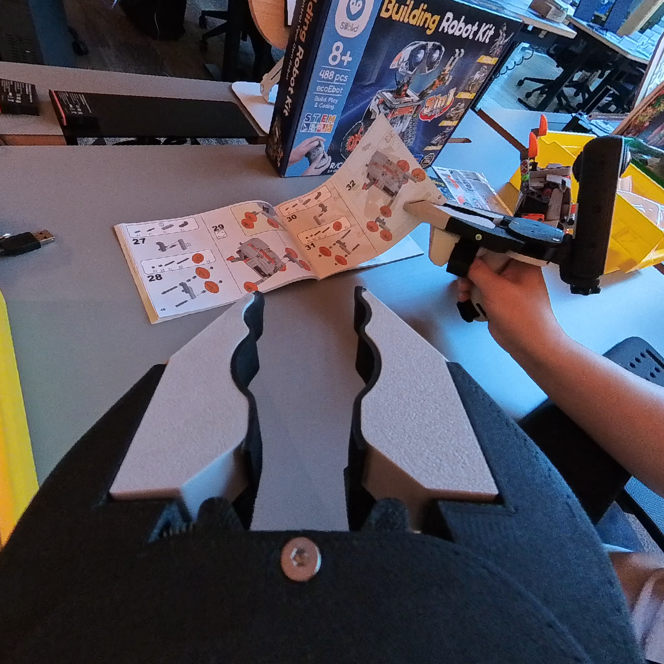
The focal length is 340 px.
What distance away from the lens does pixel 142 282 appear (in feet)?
1.00

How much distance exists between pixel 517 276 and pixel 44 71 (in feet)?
2.09

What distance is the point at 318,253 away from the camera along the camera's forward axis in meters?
0.41

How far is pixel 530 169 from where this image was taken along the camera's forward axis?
1.365 ft

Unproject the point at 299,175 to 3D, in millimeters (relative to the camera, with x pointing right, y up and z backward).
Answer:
(-51, 229, -482)

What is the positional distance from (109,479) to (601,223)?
0.37m

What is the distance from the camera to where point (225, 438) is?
7.2cm

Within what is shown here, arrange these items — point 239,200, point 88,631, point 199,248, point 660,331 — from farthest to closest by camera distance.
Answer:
point 660,331, point 239,200, point 199,248, point 88,631

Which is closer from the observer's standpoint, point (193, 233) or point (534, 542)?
point (534, 542)

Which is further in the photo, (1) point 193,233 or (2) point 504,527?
(1) point 193,233

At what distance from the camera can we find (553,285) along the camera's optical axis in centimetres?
56.9

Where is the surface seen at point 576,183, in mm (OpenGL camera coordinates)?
(428, 265, -623)

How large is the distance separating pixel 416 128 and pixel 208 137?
0.31 meters

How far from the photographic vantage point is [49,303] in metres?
0.27

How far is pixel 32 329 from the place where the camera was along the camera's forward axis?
0.25 m

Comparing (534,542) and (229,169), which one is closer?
(534,542)

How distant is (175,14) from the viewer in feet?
6.41

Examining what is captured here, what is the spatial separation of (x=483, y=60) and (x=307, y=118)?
0.915ft

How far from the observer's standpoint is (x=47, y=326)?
10.09 inches

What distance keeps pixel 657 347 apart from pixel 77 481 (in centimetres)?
75.5

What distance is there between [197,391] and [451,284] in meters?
0.45

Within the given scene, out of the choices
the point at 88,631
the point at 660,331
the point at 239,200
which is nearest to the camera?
the point at 88,631

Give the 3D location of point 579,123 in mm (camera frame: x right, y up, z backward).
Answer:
(813, 699, -1165)
